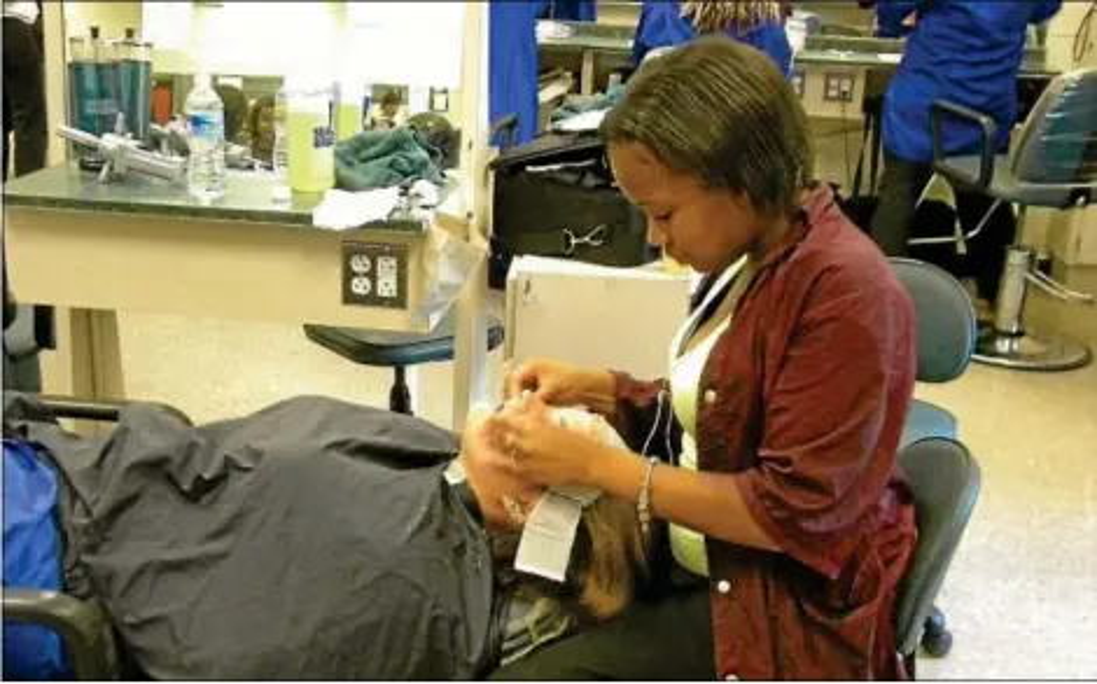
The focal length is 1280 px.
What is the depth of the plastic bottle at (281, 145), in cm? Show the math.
Edges: (282, 89), (281, 202)
Real size ≈ 21.1 cm
Size in the image = √((282 - 281)² + (202 - 89)²) = 113 px
Distance from the camera = focal length × real size / size in the image = 1280 × 21.1 / 113 = 239.0 cm
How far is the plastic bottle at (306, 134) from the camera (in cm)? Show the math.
Edges: (307, 77), (312, 193)
Real size ≈ 20.6 cm
Size in the image = √((312 - 307)² + (193 - 77)²) = 116 px
Distance from the camera = focal length × real size / size in the image = 1280 × 20.6 / 116 = 227.3 cm
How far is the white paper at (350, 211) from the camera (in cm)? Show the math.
Edges: (313, 211), (395, 207)
Real size ≈ 14.1 cm
Size in the image = √((395 - 313)² + (211 - 207)²) = 82 px
Distance from the camera = focal length × real size / size in the image = 1280 × 14.1 / 82 = 220.1 cm
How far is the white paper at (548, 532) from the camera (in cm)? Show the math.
Edges: (558, 494), (538, 577)
Real size ≈ 10.1 cm
Size in the image = √((558 - 538)² + (577 - 494)²) = 85 px
Distance from the camera = focal length × real size / size in the image = 1280 × 10.1 / 85 = 152.1 cm
